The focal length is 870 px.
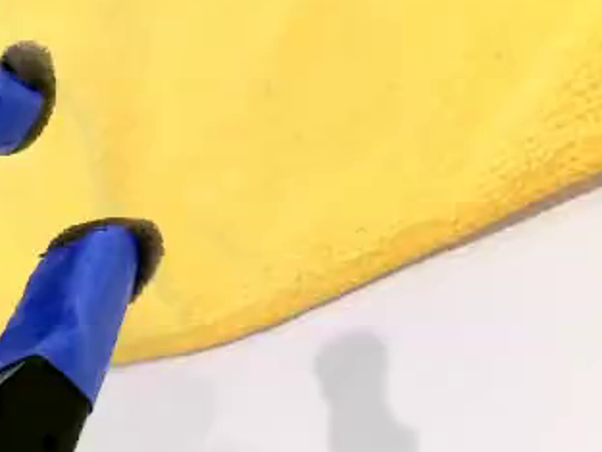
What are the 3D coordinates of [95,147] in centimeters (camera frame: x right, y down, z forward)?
(-6.3, -2.4, 26.2)

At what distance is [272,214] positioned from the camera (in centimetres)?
20.7

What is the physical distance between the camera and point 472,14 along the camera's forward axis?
0.180 m

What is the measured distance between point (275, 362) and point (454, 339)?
4.6cm

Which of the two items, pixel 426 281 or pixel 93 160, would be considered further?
pixel 93 160

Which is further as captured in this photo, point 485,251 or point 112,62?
point 112,62

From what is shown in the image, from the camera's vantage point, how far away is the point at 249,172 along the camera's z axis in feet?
0.707

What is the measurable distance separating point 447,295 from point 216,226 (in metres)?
0.066

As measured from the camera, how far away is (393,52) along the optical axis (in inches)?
7.56

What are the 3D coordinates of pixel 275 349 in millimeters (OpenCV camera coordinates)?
(-6, 28, 204)

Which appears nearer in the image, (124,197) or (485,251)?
(485,251)

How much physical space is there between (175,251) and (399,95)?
2.91 inches

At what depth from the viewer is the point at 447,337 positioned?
0.575 feet

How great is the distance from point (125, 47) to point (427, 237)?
12.9 cm

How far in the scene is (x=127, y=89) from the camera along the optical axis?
25.7 centimetres

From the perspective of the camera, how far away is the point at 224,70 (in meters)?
0.230

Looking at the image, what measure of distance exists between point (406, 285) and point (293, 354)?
3.3 centimetres

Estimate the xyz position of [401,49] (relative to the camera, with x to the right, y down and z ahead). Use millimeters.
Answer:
(22, -39, 190)

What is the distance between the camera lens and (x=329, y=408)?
190 millimetres

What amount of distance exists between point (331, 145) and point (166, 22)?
3.23 inches

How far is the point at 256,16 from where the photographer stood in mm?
224
